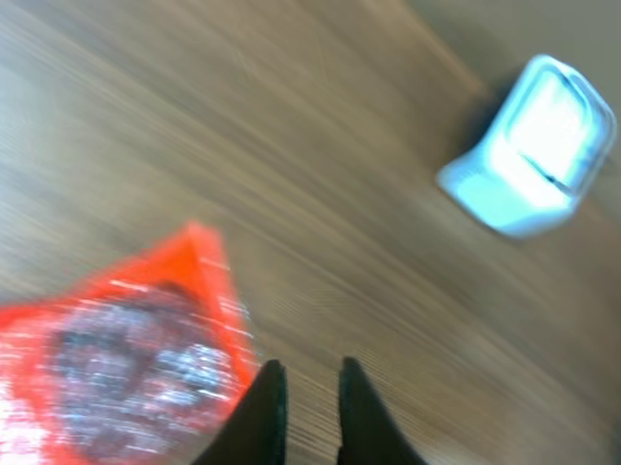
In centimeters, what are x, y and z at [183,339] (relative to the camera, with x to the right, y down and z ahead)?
(-6.1, 5.1, 20.0)

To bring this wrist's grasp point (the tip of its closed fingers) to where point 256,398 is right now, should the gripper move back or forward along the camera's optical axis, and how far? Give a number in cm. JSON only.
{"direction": "back", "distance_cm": 2.1}

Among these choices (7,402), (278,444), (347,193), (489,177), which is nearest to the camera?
(278,444)

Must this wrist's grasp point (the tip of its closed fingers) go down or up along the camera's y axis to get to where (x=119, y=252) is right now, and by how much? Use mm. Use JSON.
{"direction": "up", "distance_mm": 23}

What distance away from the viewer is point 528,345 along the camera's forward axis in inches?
14.84

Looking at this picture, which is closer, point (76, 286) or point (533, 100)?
point (76, 286)

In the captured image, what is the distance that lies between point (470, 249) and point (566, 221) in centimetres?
16.3

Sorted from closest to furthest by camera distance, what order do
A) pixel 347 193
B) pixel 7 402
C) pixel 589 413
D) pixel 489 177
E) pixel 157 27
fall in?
pixel 7 402, pixel 157 27, pixel 347 193, pixel 489 177, pixel 589 413

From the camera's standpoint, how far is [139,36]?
26.2cm

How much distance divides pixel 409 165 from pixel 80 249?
25.1 cm

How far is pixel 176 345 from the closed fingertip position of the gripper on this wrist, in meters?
0.122

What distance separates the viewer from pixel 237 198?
27.1 cm

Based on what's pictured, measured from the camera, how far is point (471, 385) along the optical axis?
33.4cm

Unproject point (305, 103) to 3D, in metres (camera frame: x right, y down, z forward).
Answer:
(-0.003, -0.096, 0.314)

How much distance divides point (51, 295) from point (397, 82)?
12.09 inches

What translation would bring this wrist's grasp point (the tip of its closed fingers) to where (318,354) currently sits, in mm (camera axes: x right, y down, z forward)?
(6, 46, 180)

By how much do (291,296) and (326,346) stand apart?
41 millimetres

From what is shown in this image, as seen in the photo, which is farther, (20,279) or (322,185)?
(322,185)

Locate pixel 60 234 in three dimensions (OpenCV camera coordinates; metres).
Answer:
(-0.130, 0.001, 0.218)

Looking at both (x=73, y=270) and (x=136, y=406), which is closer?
(x=136, y=406)

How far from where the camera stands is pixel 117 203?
0.771ft

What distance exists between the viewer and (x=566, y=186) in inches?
13.51

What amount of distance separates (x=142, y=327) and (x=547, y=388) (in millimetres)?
360

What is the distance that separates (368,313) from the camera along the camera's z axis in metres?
0.300

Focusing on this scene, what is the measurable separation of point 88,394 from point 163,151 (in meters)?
0.140

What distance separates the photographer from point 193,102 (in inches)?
10.64

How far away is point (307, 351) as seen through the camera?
10.67 inches
